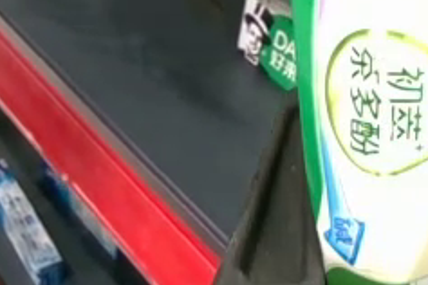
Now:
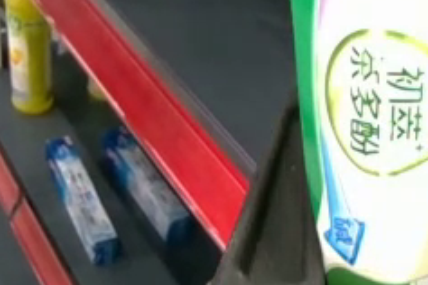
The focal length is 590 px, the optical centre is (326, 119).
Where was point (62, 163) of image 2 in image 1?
out of view
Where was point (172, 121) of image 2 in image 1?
[89, 149]
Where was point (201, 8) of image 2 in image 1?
[118, 23]
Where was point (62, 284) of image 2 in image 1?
out of view
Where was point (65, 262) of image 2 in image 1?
out of view
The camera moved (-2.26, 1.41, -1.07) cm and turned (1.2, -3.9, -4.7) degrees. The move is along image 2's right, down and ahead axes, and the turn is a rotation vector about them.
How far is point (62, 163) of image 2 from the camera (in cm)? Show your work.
In image 1: out of view, so can't triangulate
Depth by eye ≈ 80.6 cm
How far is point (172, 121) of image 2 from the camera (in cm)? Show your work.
In image 1: (89, 149)
Lens distortion: small
With the camera's turn undone = (89, 149) rotated by (-1.2, 3.9, 4.7) degrees = (132, 143)
Disparity in x = 132 - 172 = -40 px
Pixels from centre = 132 - 326 = -194 px
Depth = (focal length × move right - pixels from centre × move ahead) / disparity = (590 × (-2.26) - (-194) × (-1.07)) / (-40) = (-1333.4 - 207.58) / (-40) = -1540.98 / (-40) = 38.5 cm
